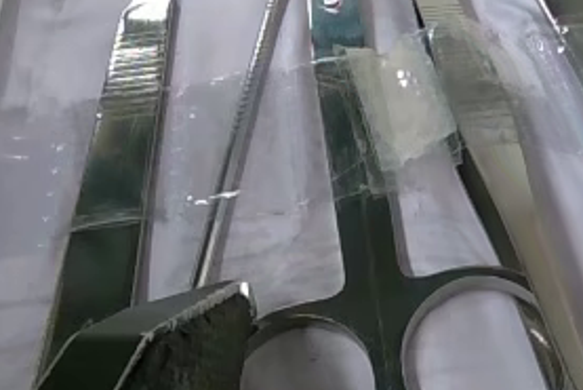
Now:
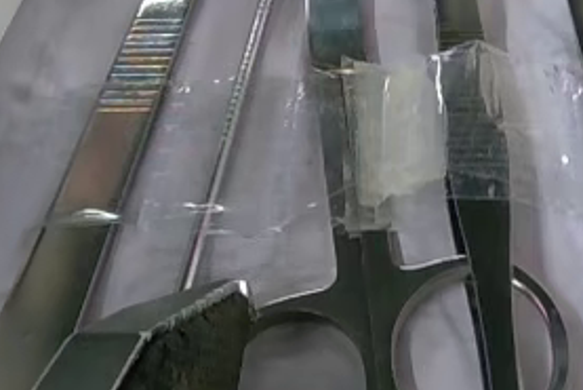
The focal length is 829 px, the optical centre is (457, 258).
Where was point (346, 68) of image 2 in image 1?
[338, 55]
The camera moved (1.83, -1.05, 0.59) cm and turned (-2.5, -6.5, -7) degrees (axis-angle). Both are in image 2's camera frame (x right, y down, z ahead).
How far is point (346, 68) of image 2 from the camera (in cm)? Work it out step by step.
In image 1: (338, 55)
Lens distortion: small
Without the rotation = (338, 55) rotated by (2.5, 6.5, 7) degrees = (460, 11)
Parallax in x = 460 − 346 = 114 px
Pixels from centre = 460 − 457 = 3 px
Depth = (focal length × move right − pixels from centre × move ahead) ÷ parallax = (829 × 1.83 − 3 × 0.59) ÷ 114 = (1517.07 − 1.77) ÷ 114 = 1515.3 ÷ 114 = 13.3 cm
